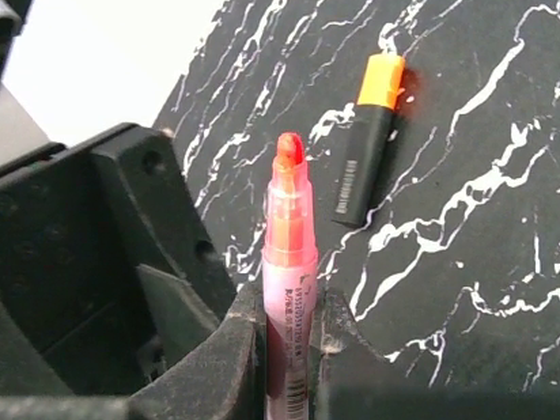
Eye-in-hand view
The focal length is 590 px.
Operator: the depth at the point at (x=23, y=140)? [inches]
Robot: Around 6.9 inches
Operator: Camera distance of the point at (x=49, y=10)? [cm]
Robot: Around 58.3 centimeters
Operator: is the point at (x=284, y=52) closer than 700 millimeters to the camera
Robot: Yes
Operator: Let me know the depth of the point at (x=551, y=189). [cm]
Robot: Around 26.4 centimeters
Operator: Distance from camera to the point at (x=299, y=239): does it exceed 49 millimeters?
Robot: Yes
